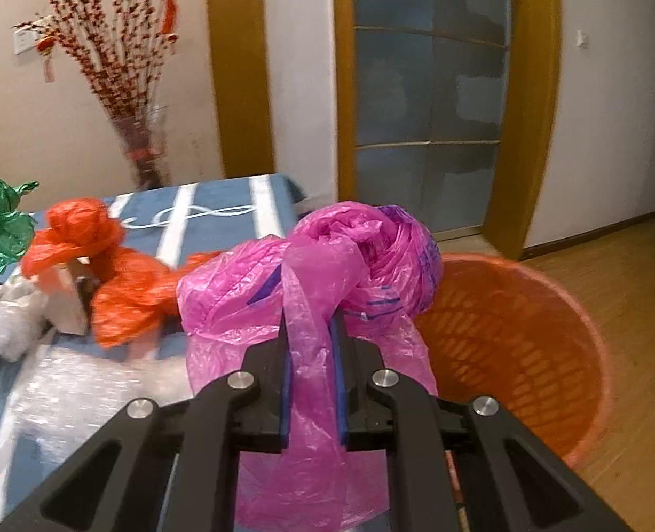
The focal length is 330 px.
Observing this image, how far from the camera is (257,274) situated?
132 mm

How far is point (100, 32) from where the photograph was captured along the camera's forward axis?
352 mm

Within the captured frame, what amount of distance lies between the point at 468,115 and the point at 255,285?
1.555m

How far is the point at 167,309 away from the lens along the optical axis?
26.0 centimetres

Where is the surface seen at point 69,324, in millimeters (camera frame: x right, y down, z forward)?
(-252, 65, 246)

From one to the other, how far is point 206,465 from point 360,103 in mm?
1349

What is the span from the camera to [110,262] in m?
0.277

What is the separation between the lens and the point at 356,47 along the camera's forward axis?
1056 mm

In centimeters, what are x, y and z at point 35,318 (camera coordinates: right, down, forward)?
(-28.3, 6.0, 22.3)

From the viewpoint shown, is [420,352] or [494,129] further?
[494,129]

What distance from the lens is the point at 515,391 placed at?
0.374 meters

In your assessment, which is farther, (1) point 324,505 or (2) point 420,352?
(2) point 420,352

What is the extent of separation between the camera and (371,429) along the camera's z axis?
6.9cm

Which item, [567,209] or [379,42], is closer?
[379,42]

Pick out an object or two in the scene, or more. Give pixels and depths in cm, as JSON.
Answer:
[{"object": "orange basket", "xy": [528, 342], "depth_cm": 35.6}, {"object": "pink bag", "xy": [314, 273], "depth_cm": 11.5}]

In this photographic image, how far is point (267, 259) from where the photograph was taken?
0.441 feet

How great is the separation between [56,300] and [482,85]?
1.666 m

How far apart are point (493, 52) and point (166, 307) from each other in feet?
5.407
